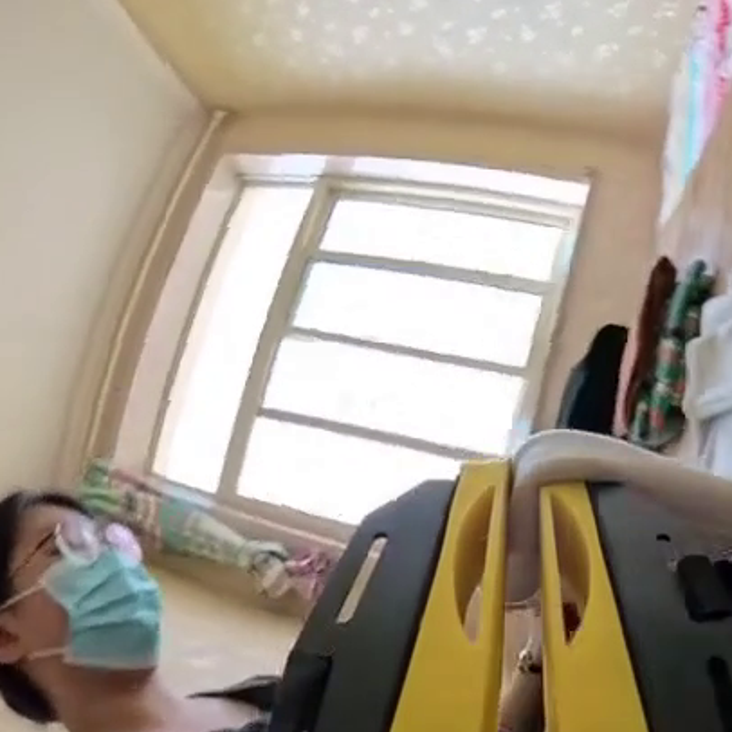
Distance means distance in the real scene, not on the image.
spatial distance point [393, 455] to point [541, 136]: 1.42 m.
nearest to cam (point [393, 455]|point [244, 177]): Point [393, 455].
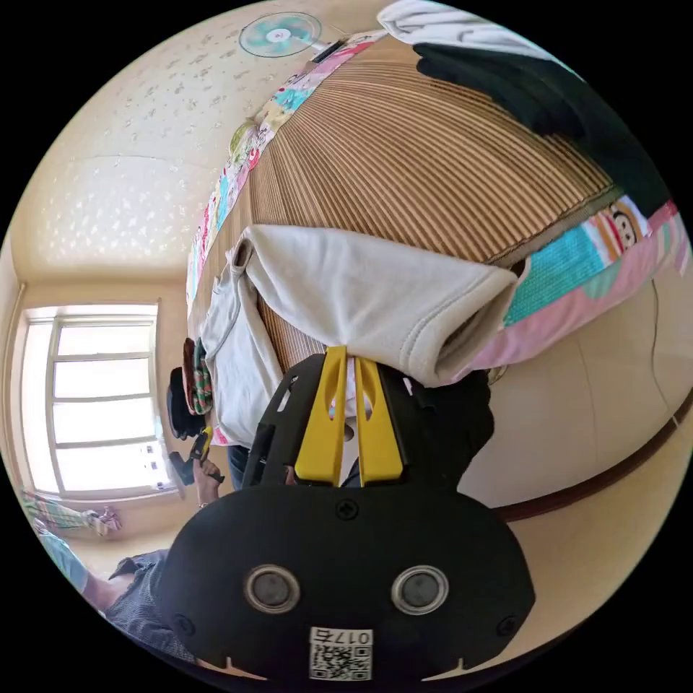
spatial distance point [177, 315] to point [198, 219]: 0.83 m.
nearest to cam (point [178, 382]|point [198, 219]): Point [178, 382].
